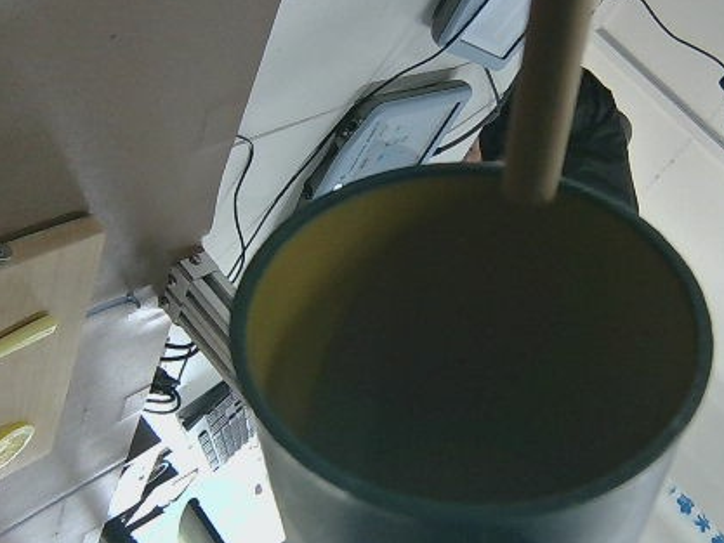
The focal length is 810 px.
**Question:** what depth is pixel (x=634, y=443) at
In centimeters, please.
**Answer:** 15.1 cm

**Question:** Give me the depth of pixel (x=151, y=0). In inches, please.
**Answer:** 16.8 in

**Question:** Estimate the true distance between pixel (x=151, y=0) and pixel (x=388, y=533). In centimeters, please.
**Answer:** 37.8 cm

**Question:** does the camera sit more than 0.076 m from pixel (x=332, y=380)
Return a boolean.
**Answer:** true

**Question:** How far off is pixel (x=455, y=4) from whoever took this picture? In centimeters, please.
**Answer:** 86.0 cm

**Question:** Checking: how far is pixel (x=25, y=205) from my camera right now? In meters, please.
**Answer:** 0.487 m

